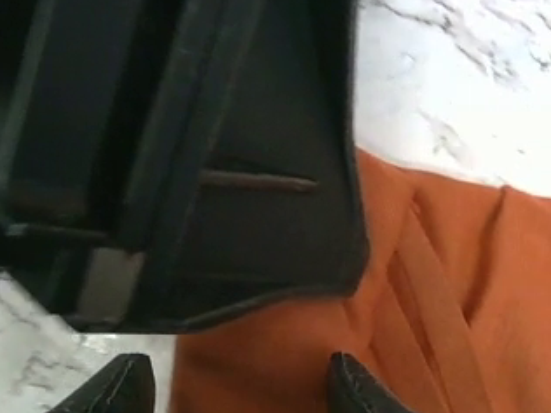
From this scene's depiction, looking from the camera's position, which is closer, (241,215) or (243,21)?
(243,21)

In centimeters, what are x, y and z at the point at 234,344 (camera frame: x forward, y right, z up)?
(15.1, -0.9, -3.1)

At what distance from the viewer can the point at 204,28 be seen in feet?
0.268

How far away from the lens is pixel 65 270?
75 mm

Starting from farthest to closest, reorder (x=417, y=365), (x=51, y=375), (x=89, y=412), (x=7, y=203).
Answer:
1. (x=51, y=375)
2. (x=417, y=365)
3. (x=89, y=412)
4. (x=7, y=203)

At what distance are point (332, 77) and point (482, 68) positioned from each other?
75 millimetres

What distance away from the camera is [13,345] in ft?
0.602

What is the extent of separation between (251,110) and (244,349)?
0.202ft

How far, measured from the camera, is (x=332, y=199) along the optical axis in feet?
0.443

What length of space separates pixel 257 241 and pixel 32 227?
56mm

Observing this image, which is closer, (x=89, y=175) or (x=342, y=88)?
(x=89, y=175)

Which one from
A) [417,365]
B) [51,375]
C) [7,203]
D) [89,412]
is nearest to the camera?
[7,203]

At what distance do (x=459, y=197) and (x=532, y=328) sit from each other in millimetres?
37

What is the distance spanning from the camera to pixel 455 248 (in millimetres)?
168

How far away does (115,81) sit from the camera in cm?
7.5

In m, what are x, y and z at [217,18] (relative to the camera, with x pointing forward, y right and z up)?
(0.083, -0.007, 0.022)

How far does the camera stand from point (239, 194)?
115 mm

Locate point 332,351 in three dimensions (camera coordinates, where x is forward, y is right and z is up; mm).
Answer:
(153, 13, -33)

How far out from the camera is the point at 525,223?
0.558 feet

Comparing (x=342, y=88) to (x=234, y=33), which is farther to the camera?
(x=342, y=88)

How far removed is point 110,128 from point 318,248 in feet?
0.217

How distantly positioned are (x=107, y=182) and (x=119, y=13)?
0.019 m

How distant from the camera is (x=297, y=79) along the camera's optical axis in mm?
117
